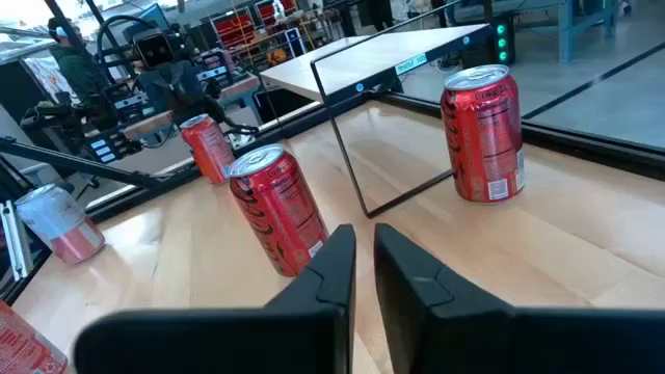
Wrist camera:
> Would the gripper have to move left or right to meet the canned beverage at (268, 185)?
left
> How much approach distance remains between the fingertips and the canned beverage at (268, 185)? (Unit: millimetres)
168
